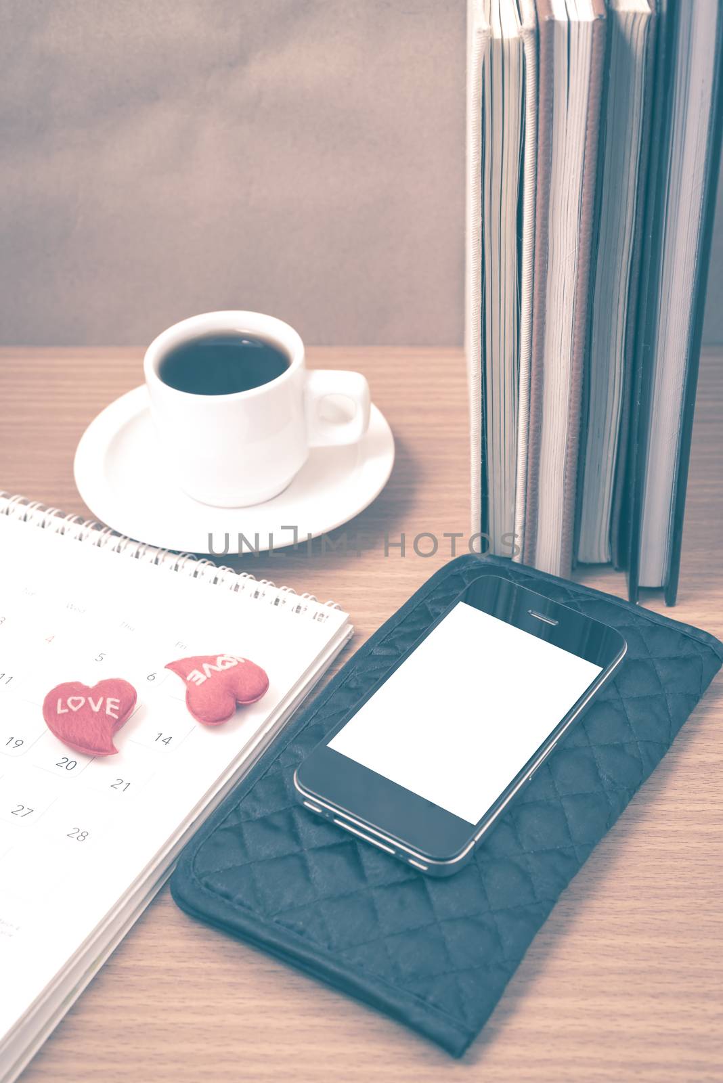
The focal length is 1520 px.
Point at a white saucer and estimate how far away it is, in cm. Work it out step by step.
Position in the image: (186, 521)
Endpoints: (76, 480), (377, 493)
Span in pixels = √((377 - 76)² + (493 - 480)²) = 301 px
Real span ≈ 12.4 cm
Depth = focal length × real span / span in pixels = 1520 × 12.4 / 301 = 62.6 cm
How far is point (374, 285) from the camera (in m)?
0.71
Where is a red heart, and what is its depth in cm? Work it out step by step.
Position in the image: (218, 685)
Endpoints: (167, 669), (267, 685)
Span in pixels = √((267 - 167)² + (685 - 669)²) = 101 px
Real span ≈ 3.6 cm
Depth = focal length × real span / span in pixels = 1520 × 3.6 / 101 = 54.2 cm
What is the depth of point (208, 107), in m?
0.66
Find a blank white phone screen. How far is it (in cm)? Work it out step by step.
Position in the image: (466, 711)
Endpoints: (368, 767), (569, 652)
Span in pixels = √((569 - 368)² + (767 - 652)²) = 232 px
Real span ≈ 8.0 cm
Depth = focal length × real span / span in pixels = 1520 × 8.0 / 232 = 52.4 cm
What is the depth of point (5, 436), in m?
0.68
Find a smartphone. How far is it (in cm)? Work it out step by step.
Position in the image: (459, 723)
Endpoints: (348, 831), (579, 613)
Span in pixels = √((579 - 348)² + (831 - 613)²) = 318 px
Real span ≈ 10.9 cm
Depth = focal length × real span / span in pixels = 1520 × 10.9 / 318 = 52.1 cm
